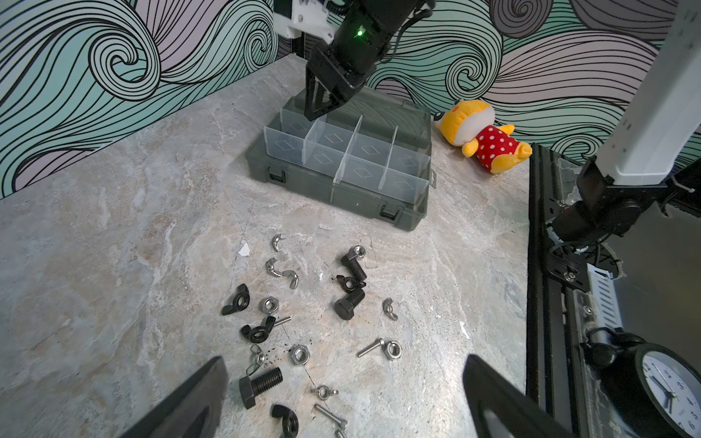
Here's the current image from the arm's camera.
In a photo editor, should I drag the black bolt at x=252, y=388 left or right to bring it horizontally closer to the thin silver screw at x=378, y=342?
Right
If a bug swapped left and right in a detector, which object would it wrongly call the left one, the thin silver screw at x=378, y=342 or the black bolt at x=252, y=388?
The thin silver screw
